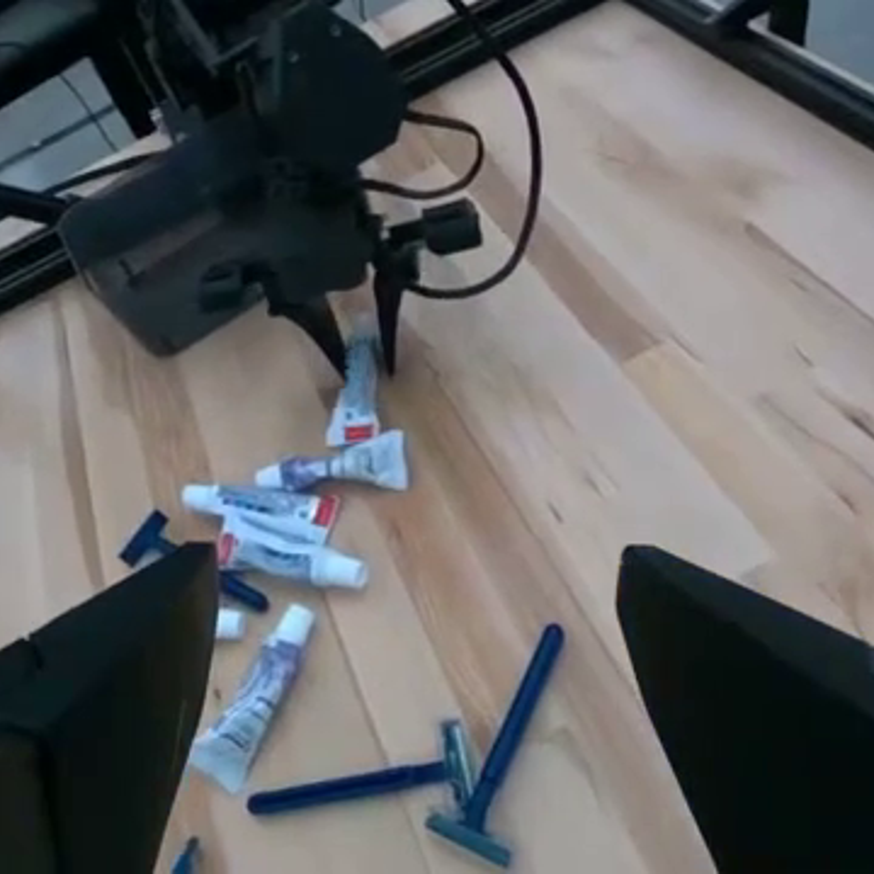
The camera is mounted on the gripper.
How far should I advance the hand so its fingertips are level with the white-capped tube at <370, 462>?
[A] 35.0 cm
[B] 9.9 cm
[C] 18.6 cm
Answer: A
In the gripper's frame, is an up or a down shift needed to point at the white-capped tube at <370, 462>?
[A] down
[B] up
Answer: A
